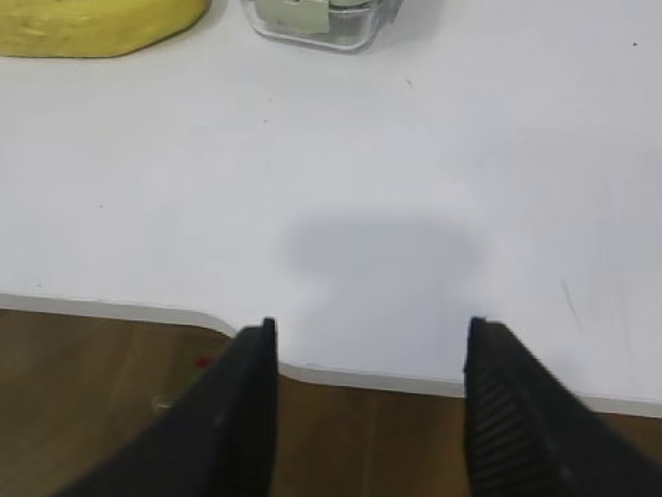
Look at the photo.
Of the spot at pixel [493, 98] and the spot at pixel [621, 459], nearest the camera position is the spot at pixel [621, 459].
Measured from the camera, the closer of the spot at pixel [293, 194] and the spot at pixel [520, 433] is the spot at pixel [520, 433].
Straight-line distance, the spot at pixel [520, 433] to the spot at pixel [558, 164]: 33.3 cm.
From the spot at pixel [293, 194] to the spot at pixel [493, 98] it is 14.1 cm.
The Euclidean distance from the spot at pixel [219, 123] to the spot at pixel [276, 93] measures 4.1 cm.
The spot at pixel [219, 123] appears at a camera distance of 42.4 cm.
